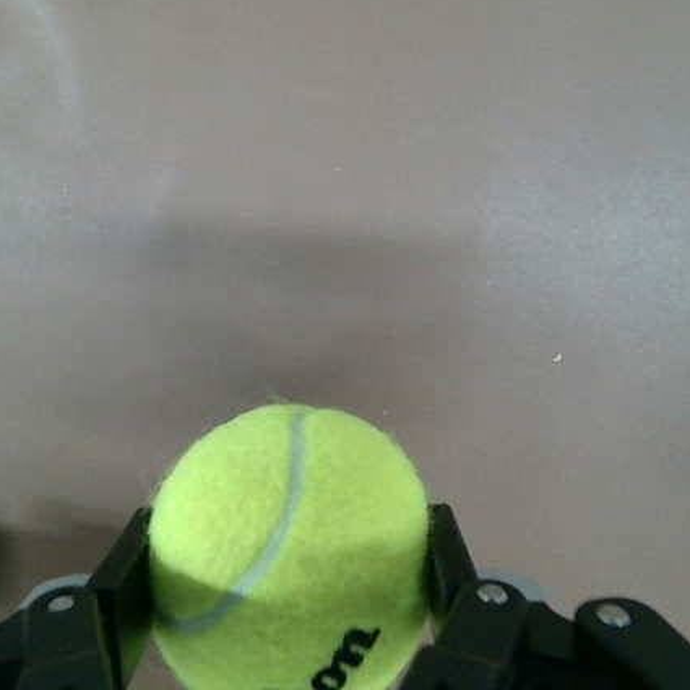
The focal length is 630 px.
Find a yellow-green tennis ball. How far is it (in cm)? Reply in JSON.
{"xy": [289, 520], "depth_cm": 12.7}
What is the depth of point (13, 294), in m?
0.446
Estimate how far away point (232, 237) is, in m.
0.405
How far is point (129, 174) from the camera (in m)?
0.418
